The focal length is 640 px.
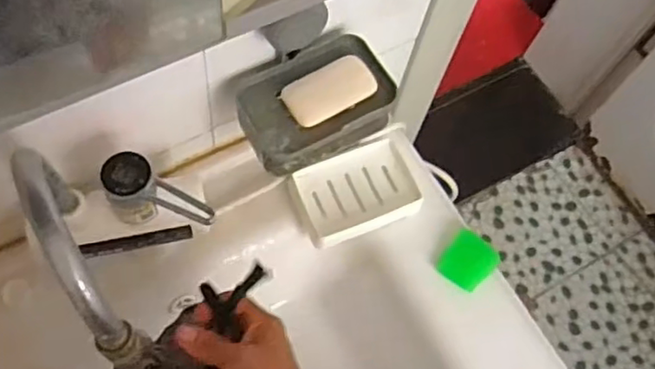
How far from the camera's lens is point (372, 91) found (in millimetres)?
584

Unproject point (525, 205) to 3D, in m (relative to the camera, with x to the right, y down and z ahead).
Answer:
(0.503, 0.054, 1.624)

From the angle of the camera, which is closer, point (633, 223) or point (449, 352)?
point (449, 352)

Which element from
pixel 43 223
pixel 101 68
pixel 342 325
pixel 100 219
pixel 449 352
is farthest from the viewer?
pixel 342 325

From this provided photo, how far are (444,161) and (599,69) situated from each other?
45.7cm

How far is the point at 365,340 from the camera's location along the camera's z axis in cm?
70.3

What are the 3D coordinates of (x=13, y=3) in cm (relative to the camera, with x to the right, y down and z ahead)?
(-10.8, -6.3, 22.1)

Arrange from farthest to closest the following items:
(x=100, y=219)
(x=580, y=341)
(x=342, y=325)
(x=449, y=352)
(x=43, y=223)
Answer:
1. (x=580, y=341)
2. (x=342, y=325)
3. (x=449, y=352)
4. (x=100, y=219)
5. (x=43, y=223)

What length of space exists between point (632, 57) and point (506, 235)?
511 mm

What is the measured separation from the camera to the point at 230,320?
521 mm

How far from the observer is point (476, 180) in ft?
5.81

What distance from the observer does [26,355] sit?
0.60 metres

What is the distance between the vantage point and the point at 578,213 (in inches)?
63.40

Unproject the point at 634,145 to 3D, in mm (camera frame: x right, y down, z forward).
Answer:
(747, -94, 1556)

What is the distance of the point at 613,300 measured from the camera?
1.53 metres

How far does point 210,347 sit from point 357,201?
25.0 cm

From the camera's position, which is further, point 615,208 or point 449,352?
point 615,208

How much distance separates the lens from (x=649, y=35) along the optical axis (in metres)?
1.44

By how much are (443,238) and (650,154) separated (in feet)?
3.54

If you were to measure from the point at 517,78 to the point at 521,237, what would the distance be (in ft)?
1.49

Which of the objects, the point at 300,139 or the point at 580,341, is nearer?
the point at 300,139

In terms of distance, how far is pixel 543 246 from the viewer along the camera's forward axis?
1.57 metres

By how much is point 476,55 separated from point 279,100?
4.596ft
